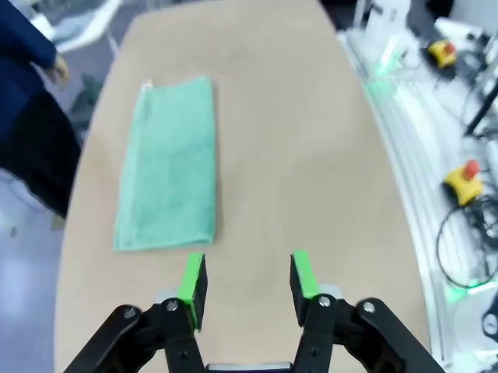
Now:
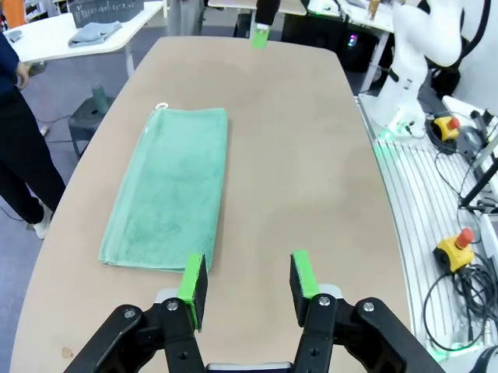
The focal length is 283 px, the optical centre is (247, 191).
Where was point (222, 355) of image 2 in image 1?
[237, 317]
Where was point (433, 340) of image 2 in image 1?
[449, 279]
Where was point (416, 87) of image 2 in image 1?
[402, 17]
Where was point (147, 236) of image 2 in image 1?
[153, 217]
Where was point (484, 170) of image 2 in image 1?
[485, 94]
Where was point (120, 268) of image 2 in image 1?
[135, 251]
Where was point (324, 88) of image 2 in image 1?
[305, 34]
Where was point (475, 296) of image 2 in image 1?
[488, 229]
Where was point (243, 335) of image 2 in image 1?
[254, 295]
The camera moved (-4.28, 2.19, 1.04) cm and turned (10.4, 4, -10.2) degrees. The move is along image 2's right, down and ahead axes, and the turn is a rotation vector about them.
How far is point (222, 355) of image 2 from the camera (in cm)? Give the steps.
Same point in image 1: (237, 317)
Lens distortion: too large to triangulate
Estimated depth ≈ 31.7 cm
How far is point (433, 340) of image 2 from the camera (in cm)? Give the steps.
Same point in image 1: (449, 279)
Lens distortion: too large to triangulate
Estimated depth ≈ 43.6 cm
